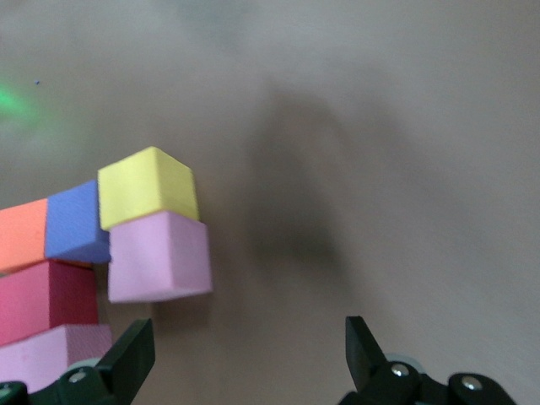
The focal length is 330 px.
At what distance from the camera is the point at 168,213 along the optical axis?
257mm

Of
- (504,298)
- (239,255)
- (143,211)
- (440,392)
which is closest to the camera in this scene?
(440,392)

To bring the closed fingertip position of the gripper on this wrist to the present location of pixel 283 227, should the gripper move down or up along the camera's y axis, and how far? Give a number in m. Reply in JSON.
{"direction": "up", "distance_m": 0.039}

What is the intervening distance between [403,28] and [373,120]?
3.77 inches

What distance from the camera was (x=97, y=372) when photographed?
0.350 ft

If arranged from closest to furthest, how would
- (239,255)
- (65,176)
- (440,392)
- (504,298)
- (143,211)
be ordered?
(440,392), (504,298), (143,211), (239,255), (65,176)

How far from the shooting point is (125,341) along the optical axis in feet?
0.411

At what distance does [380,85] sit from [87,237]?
28.7 cm

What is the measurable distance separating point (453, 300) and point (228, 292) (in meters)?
0.175

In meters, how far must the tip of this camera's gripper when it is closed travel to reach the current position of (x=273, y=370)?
0.115

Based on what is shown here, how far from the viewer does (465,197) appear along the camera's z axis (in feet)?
0.794

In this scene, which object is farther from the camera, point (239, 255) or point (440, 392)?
point (239, 255)

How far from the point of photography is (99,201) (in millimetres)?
284

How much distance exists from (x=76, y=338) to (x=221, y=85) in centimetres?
27.7

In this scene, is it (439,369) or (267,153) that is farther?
(267,153)

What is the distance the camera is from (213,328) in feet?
0.918

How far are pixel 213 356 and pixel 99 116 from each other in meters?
0.319

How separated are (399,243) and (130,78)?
1.209ft

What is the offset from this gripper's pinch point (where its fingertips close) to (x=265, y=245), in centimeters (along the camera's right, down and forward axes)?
(0.5, -2.4, 12.1)

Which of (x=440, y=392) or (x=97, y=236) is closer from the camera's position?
(x=440, y=392)

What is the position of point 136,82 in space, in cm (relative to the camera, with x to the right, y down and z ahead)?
(-16.7, -15.0, 40.0)

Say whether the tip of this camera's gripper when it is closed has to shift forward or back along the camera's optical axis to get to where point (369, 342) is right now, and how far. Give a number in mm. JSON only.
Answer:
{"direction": "back", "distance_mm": 41}

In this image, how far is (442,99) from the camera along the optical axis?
26.8 cm

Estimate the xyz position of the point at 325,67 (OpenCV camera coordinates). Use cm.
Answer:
(5.2, -13.1, 31.4)

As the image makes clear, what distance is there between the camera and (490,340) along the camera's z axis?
8.40 inches

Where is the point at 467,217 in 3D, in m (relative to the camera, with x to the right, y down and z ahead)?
(0.144, 0.010, 0.238)

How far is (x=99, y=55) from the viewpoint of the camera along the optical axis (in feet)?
1.448
